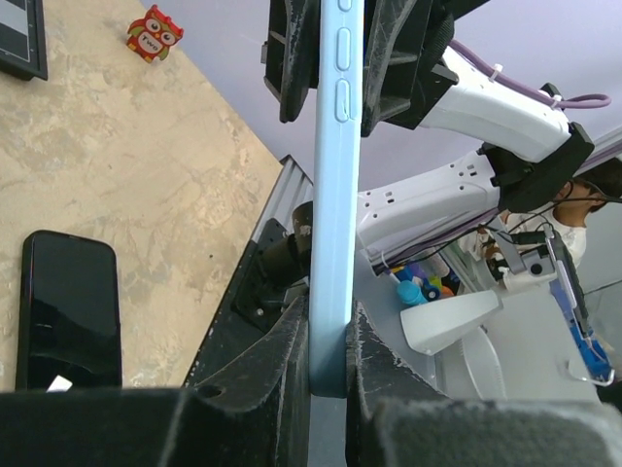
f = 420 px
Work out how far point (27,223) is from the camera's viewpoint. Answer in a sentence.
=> Relative to the camera, point (27,223) sits at a depth of 38.8cm.
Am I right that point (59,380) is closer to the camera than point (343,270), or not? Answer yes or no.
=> No
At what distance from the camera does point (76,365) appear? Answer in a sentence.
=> The distance from the camera to point (76,365) is 35.3cm.
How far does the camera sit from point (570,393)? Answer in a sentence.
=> Point (570,393) sits 229.8cm from the camera.
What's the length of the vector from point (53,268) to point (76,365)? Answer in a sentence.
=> As the crow flies, point (53,268) to point (76,365) is 8.6cm.
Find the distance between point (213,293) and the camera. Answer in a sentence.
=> In camera coordinates, point (213,293) has a depth of 51.9cm.
